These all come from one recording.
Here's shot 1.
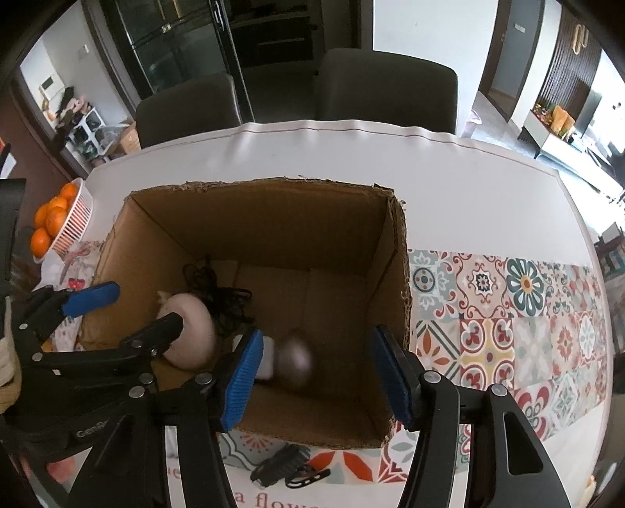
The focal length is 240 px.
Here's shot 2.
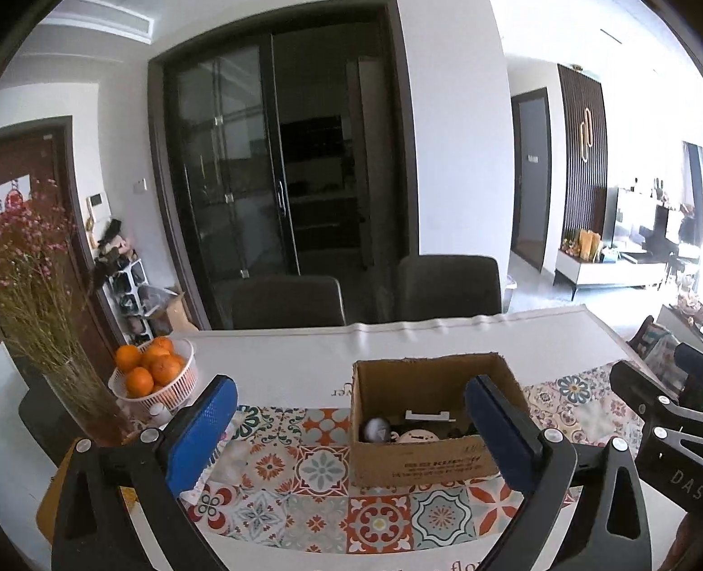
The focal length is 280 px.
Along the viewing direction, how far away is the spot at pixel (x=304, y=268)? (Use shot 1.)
Approximately 27.7 centimetres.
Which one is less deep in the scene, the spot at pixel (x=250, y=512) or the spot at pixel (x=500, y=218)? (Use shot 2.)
That would be the spot at pixel (x=250, y=512).
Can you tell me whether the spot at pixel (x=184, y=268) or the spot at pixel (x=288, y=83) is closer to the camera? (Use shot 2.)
The spot at pixel (x=184, y=268) sits closer.
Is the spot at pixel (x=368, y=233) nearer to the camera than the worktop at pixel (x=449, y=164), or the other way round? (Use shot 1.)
The spot at pixel (x=368, y=233) is closer.
